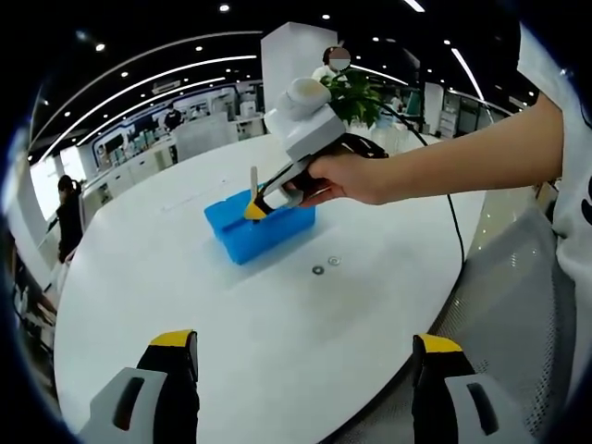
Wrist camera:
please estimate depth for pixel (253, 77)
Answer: About 378.1 centimetres.
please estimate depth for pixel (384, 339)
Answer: About 18.7 centimetres.
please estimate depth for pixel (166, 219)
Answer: About 40.2 centimetres.
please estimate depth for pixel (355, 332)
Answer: About 19.8 centimetres.
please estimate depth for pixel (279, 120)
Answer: About 17.1 centimetres.
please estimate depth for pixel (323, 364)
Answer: About 17.3 centimetres.
